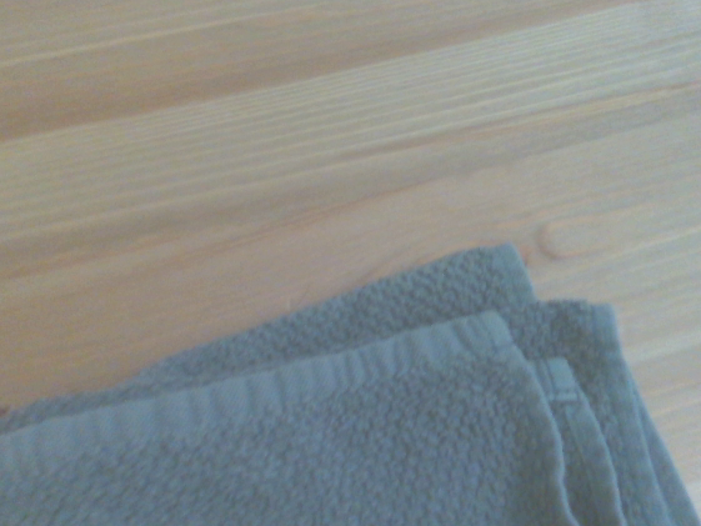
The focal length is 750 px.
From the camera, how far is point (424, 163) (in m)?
0.319

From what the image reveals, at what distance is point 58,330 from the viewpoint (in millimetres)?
279

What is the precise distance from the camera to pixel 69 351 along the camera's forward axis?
0.277 meters

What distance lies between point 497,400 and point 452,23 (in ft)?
0.577

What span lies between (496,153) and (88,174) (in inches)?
6.65

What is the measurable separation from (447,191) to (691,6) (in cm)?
16.2

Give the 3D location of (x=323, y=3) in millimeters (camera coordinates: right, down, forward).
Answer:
(-12, -118, 345)

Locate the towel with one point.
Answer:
(336,449)

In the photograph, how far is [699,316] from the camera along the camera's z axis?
0.306m

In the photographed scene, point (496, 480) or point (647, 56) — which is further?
point (647, 56)

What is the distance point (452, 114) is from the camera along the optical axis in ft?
1.082

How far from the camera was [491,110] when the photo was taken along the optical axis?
333mm

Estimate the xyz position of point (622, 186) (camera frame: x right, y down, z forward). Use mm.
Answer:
(117, -33, 324)

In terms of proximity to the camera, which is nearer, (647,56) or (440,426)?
(440,426)

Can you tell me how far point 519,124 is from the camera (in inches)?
13.05

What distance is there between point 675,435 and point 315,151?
180 mm

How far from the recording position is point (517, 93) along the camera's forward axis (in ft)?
1.106
